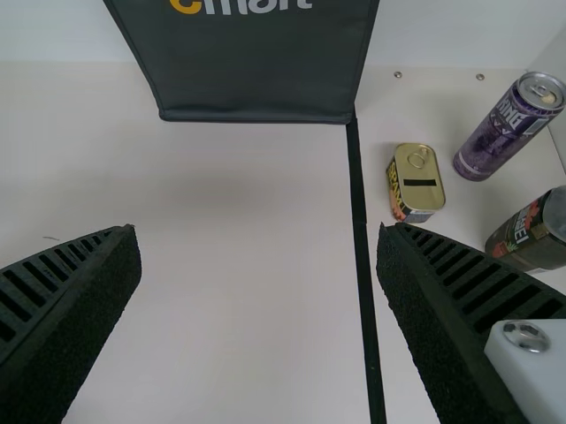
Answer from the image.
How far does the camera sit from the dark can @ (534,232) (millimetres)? 361
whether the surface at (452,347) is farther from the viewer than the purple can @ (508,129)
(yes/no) no
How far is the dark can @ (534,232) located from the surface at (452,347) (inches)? 14.7
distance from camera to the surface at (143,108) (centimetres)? 54.6
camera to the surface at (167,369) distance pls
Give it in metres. 0.392
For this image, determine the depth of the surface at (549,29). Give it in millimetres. 534
